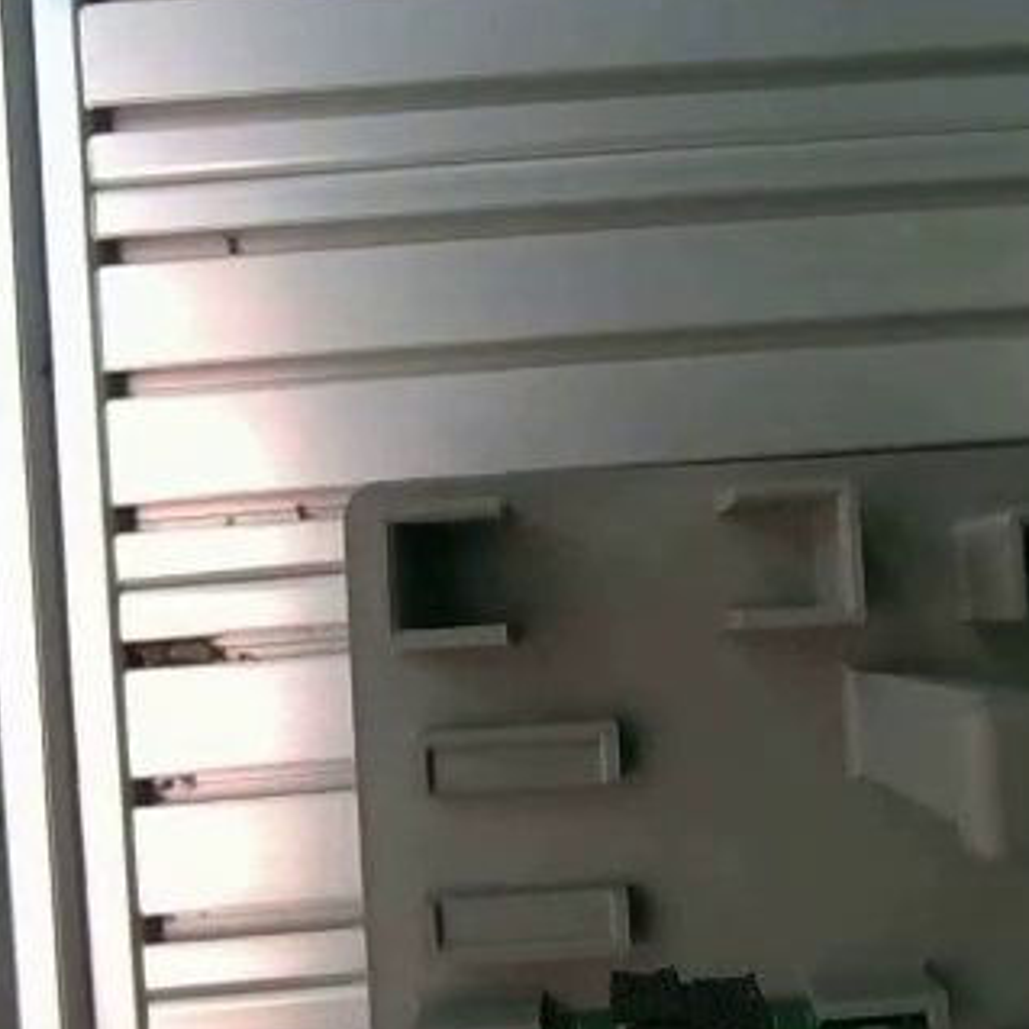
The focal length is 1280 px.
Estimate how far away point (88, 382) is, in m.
0.37
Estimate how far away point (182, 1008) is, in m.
0.37
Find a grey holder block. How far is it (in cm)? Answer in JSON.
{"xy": [1020, 769], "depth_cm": 23.1}
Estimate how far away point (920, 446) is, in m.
0.38
